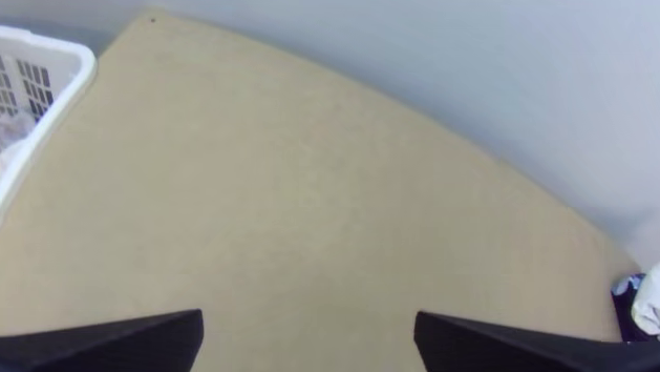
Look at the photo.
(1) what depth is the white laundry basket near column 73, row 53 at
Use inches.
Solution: Depth: 13.5 in.
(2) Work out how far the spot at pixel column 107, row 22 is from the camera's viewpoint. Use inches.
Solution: Roughly 17.7 in from the viewpoint.
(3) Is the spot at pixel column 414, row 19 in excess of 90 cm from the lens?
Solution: no
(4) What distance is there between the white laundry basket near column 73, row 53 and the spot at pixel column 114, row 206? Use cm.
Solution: Best guess: 22.4 cm.
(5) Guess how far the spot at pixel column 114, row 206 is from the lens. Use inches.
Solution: The spot at pixel column 114, row 206 sits about 11.6 in away.
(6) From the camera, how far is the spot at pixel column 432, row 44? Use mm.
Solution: About 456 mm from the camera.
